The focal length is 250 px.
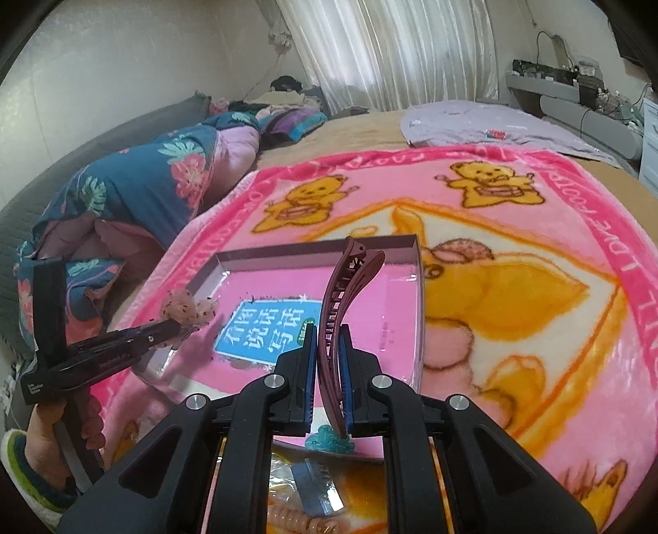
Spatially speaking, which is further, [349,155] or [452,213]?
[349,155]

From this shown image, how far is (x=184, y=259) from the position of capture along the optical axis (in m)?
0.476

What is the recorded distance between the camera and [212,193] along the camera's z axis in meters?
0.658

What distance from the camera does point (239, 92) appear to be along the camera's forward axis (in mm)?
2107

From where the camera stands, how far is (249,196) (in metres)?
0.602

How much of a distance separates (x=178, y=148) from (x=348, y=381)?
0.673 metres

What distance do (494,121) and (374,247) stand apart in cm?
93.8

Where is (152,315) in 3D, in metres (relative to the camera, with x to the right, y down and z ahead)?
(-0.309, 0.080, 0.368)

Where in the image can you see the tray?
(415, 288)

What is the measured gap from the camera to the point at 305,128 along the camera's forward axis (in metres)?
1.186

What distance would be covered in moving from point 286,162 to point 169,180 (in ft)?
1.618

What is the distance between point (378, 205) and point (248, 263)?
9.07 inches

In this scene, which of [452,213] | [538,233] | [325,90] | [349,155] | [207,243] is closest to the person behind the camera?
[538,233]

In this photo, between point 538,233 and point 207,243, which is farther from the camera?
point 207,243

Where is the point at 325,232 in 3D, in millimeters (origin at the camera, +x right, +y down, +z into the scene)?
(-2, -58, 387)

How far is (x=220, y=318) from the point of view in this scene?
302 millimetres

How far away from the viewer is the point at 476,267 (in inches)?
9.86

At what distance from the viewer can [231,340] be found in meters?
0.264
